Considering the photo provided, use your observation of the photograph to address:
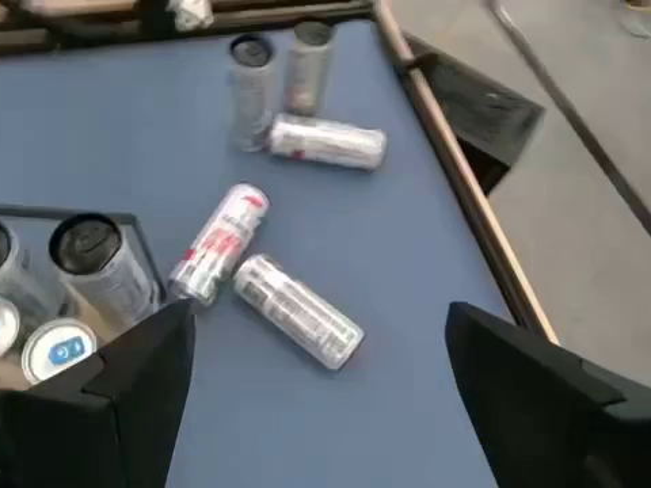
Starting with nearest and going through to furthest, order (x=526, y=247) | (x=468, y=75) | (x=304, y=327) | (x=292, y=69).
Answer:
1. (x=304, y=327)
2. (x=292, y=69)
3. (x=468, y=75)
4. (x=526, y=247)

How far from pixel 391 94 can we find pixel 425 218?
0.230 meters

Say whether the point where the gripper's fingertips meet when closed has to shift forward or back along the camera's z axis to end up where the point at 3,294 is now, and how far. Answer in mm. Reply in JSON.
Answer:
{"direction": "forward", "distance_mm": 201}

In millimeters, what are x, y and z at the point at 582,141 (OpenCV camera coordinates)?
(1133, -455, 2031)

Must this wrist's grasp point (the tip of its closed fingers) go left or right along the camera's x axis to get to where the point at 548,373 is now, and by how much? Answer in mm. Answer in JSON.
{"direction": "right", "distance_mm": 35}

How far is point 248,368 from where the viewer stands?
49.3 centimetres

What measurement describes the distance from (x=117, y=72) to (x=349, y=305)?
0.496 m

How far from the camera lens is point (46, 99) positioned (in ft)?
1.983

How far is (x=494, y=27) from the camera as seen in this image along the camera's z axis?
228.1 centimetres

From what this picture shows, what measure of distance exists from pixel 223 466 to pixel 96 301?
22.8cm

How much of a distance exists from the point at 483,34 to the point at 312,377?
88.81 inches

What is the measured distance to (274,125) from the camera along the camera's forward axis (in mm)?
588

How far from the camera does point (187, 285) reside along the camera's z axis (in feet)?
1.529

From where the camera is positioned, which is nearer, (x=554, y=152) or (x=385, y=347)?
(x=385, y=347)

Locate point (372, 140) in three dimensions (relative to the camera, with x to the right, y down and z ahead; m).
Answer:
(0.062, -0.140, 0.600)

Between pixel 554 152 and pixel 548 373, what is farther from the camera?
pixel 554 152

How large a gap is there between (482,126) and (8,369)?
108.6 cm

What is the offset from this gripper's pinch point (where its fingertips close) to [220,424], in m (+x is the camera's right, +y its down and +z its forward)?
(-0.115, 0.176, 0.352)

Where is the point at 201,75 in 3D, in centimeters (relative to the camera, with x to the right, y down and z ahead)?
(-19.5, -26.4, 66.9)

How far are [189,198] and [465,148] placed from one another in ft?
2.501

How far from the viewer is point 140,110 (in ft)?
2.045

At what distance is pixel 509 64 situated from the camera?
217.4 centimetres

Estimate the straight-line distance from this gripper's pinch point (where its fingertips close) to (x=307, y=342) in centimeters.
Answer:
37.6

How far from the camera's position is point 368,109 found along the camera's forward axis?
0.694 m

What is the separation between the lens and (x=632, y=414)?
0.201 ft

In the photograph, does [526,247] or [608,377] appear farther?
[526,247]

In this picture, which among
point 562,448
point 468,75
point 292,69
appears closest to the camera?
point 562,448
